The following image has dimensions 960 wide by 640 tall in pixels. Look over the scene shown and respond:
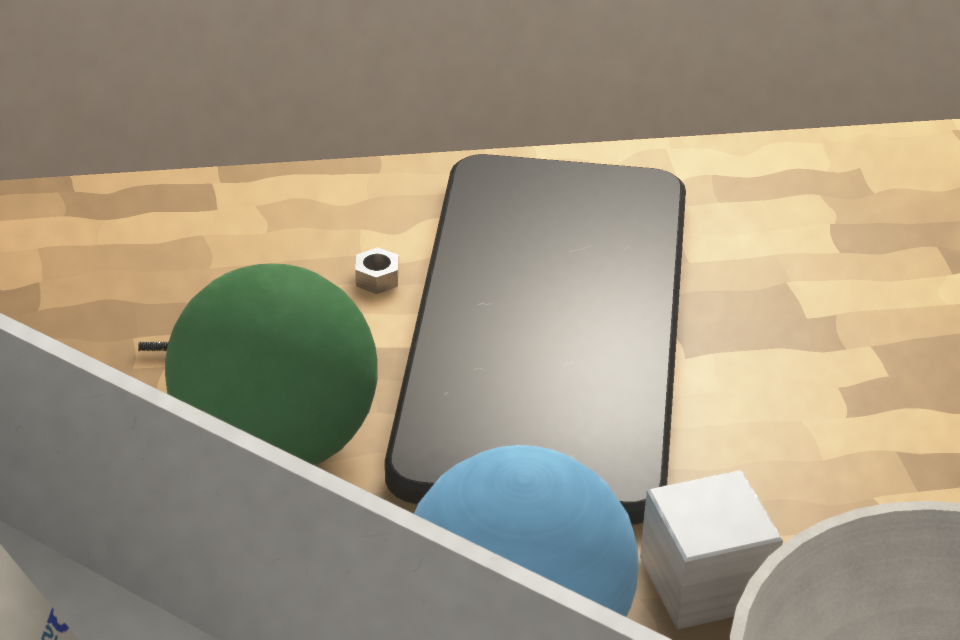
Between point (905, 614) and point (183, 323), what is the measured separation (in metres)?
0.198

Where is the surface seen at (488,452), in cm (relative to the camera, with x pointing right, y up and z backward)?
(0.2, -3.2, -46.6)

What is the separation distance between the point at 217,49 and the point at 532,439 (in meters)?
0.458

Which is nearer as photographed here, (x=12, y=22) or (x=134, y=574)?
(x=134, y=574)

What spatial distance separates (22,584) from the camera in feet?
1.436

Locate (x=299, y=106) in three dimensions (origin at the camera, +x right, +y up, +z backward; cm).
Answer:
(-8.9, 10.6, -96.5)

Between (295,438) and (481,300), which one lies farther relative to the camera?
(481,300)

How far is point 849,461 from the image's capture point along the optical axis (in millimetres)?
541

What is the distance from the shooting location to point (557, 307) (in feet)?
1.895

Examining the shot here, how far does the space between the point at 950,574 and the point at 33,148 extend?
600 millimetres

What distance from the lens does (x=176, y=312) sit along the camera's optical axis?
0.586m

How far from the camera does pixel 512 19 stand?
95.1 cm

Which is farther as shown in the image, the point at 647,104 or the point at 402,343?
the point at 647,104

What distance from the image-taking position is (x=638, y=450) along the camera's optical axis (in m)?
0.531

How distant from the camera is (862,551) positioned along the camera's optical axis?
48.1 cm

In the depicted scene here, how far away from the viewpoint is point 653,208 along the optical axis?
0.617 m

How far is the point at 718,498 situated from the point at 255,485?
0.123 metres
